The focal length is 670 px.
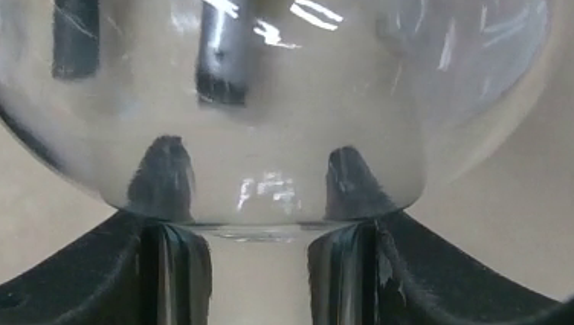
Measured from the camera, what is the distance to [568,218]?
349 mm

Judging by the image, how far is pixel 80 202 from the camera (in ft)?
1.24

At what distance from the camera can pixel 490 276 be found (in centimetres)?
8.6

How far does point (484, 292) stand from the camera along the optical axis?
80 millimetres

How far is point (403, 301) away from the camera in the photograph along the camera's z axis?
7.9cm

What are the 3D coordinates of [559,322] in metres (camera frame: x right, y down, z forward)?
(0.017, 0.010, 0.043)

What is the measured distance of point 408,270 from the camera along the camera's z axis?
87mm

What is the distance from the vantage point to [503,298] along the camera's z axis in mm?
77

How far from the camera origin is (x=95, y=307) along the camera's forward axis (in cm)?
7.2

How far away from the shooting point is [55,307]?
2.81 inches
